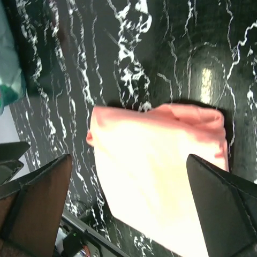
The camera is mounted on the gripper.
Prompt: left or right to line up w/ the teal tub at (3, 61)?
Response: left

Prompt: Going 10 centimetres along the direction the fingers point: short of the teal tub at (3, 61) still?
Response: yes

